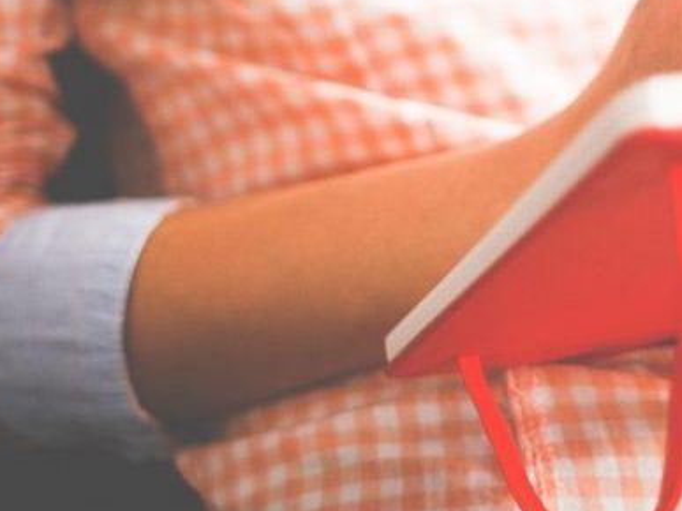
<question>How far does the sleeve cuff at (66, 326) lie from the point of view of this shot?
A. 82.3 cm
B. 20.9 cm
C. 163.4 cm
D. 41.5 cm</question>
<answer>D</answer>
